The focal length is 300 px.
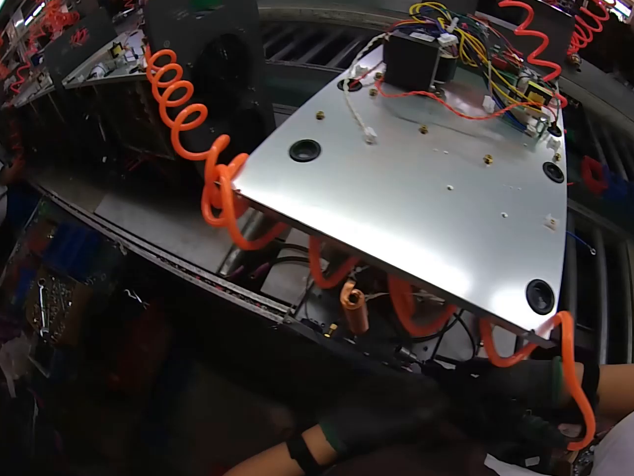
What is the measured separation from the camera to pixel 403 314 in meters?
0.218

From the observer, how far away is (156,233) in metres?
0.781

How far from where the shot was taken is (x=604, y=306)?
0.580 metres

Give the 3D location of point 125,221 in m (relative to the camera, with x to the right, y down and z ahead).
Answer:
(-0.587, -0.061, 0.789)

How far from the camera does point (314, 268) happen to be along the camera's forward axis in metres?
0.233

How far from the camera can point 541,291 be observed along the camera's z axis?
0.190 m

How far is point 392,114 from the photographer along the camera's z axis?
30.0 centimetres

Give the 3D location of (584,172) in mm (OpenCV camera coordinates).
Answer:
(919, -259, 735)

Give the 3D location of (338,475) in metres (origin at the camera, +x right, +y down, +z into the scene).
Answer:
(0.014, 0.246, 0.244)

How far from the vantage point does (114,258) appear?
727 mm

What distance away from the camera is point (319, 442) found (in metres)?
0.313

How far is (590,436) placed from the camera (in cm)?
12.5
